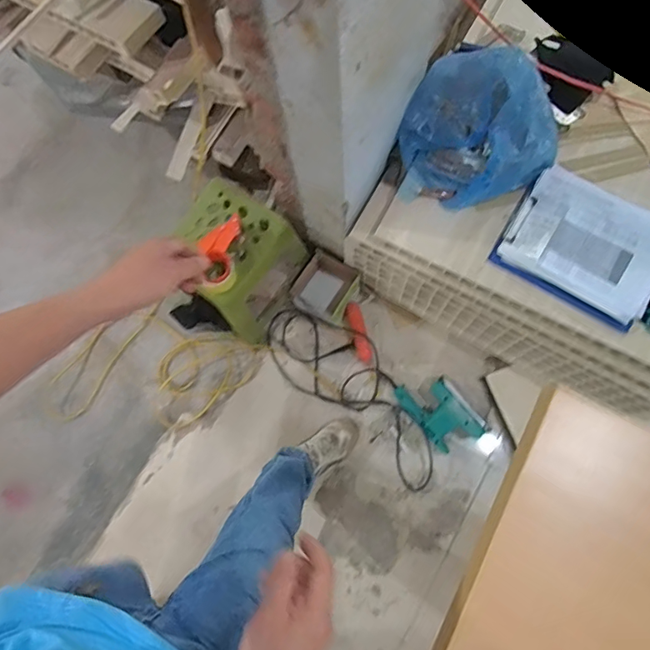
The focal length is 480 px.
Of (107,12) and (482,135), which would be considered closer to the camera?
(482,135)

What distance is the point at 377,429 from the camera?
4.250 ft

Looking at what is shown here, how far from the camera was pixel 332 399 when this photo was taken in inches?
52.24

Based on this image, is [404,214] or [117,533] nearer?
[404,214]

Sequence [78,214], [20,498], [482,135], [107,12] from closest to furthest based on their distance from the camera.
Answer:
[482,135]
[107,12]
[20,498]
[78,214]

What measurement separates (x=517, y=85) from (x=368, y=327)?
0.711m

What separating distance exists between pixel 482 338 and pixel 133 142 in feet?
3.966

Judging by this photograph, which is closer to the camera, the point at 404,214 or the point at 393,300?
the point at 404,214

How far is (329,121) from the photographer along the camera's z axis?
761 mm

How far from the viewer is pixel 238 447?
131.4 centimetres

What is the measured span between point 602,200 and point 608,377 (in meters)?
0.382

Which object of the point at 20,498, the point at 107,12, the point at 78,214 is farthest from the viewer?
the point at 78,214

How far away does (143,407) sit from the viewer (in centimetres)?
133.0

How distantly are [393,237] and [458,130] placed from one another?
0.269 metres

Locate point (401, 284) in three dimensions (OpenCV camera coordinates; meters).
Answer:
(0.192, -0.102, 1.199)

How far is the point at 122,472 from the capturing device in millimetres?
1309

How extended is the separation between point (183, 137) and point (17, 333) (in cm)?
92.7

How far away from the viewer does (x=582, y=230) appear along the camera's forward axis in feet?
3.274

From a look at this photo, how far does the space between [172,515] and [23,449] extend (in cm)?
47.8

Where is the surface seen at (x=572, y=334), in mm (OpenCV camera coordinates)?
(523, 20, 1008)

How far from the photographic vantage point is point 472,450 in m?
1.256

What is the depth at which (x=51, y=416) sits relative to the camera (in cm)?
136.4

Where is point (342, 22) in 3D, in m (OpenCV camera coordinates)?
(0.022, -0.367, 0.580)
